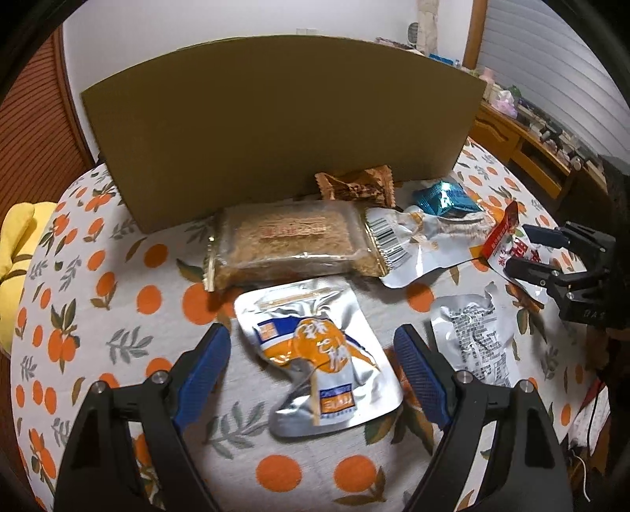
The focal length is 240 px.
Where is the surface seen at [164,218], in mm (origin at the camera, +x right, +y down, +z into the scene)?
(-109, -32, 153)

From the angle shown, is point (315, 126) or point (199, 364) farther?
point (315, 126)

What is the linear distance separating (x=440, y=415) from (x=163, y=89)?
184 mm

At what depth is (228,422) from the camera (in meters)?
0.092

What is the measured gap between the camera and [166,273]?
0.453 ft

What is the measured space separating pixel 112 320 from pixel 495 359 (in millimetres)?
232

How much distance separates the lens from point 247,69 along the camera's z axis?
0.305ft

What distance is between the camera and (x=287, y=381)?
4.23 inches

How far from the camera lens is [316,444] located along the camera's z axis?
3.51 inches

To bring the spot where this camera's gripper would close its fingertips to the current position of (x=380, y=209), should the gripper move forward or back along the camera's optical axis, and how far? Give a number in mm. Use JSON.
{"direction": "forward", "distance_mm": 42}

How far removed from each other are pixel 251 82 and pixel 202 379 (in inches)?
5.63

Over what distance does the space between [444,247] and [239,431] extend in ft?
0.558

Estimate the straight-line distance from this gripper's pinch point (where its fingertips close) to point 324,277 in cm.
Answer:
2.8

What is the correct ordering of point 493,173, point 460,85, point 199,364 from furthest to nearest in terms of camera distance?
point 493,173 → point 460,85 → point 199,364

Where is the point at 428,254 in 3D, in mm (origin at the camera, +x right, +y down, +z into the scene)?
(75, -4, 145)

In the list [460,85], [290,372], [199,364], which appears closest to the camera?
[199,364]

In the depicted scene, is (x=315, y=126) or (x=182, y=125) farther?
(x=315, y=126)

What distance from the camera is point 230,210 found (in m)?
0.147

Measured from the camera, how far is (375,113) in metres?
0.141

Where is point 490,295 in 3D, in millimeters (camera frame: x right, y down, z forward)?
(111, 22, 121)

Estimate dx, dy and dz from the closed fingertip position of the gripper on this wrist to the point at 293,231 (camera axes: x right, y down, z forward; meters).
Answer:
(-0.011, -0.052, 0.009)

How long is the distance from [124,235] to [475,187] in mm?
360

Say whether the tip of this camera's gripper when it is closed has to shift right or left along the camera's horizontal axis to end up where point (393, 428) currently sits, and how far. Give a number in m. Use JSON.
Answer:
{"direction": "right", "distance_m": 0.040}

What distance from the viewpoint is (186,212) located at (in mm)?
157

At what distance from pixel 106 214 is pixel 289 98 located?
0.201 m

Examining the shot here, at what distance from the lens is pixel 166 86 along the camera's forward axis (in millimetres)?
83

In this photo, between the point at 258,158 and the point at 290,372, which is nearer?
the point at 290,372
